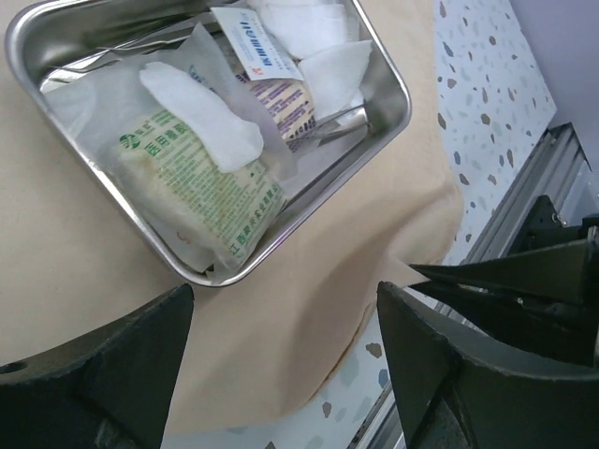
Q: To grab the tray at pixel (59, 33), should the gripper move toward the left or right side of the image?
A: left
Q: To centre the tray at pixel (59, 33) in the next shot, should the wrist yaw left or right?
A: left
